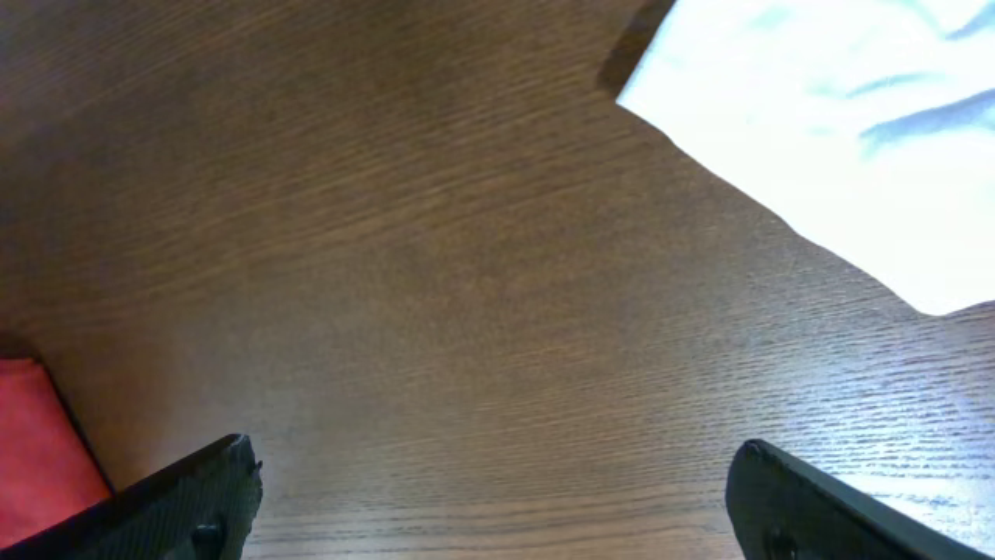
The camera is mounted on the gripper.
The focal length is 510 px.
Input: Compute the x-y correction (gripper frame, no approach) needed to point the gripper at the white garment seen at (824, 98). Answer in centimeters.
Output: right by 11.3cm, up by 5.6cm
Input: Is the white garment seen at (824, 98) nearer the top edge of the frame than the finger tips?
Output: yes
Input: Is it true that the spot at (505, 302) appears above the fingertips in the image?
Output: yes
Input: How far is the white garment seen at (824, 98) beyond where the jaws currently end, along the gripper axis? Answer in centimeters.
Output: roughly 11.1cm
